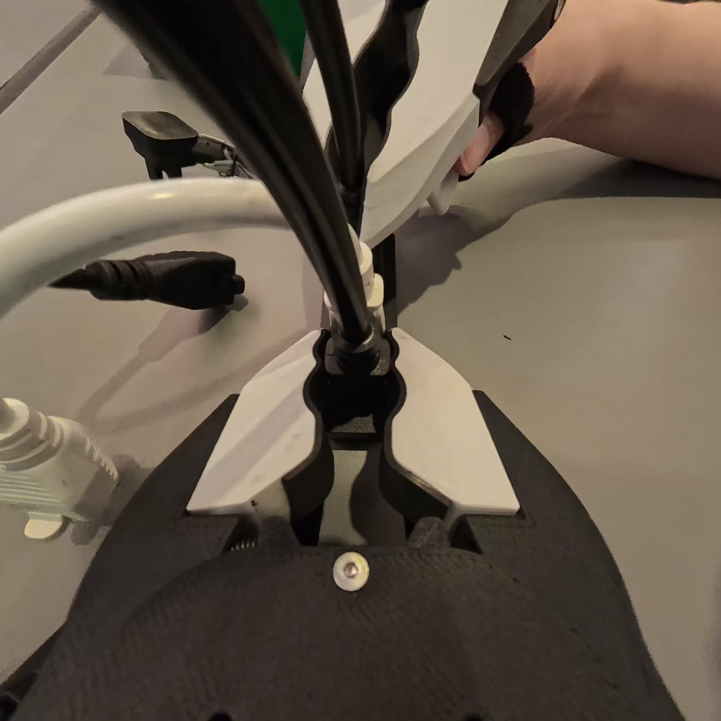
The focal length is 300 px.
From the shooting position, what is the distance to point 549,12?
0.299ft

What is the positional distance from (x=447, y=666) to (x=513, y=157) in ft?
0.972

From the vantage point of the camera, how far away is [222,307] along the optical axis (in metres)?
0.182

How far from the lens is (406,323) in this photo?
0.177 m

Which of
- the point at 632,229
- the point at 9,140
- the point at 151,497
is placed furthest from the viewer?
the point at 9,140

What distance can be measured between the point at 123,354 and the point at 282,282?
0.098m

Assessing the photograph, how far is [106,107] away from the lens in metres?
0.263

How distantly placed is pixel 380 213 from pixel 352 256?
0.185ft

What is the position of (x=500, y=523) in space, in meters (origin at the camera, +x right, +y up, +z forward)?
(0.028, -0.033, 0.061)

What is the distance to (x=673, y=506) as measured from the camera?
0.452 ft

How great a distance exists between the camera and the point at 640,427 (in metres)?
0.152

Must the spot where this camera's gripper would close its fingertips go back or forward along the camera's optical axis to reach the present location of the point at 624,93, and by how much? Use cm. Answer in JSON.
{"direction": "forward", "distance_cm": 3.4}

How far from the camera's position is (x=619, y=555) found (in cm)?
13.1

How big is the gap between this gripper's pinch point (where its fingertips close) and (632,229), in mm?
208

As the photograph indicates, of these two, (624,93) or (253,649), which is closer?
(253,649)

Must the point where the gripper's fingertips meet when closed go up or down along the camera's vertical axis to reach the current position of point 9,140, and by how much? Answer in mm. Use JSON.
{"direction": "up", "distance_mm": 171}

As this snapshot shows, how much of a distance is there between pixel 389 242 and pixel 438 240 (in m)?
0.058

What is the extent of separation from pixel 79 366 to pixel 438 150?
0.677 feet

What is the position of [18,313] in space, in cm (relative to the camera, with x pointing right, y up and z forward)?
(-20.5, 2.8, 18.1)

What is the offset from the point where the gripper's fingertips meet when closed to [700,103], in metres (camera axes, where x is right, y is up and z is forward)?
(0.202, 0.144, 0.035)

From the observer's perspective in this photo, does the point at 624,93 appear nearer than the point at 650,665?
No

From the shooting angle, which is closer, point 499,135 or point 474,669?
point 474,669

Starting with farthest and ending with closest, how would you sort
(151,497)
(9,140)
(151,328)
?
(9,140), (151,328), (151,497)

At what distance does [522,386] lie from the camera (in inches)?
6.34

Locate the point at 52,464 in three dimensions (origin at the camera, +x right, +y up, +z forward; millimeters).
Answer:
(-99, -33, 97)

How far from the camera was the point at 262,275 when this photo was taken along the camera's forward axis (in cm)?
19.1

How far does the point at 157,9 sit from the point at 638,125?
279mm
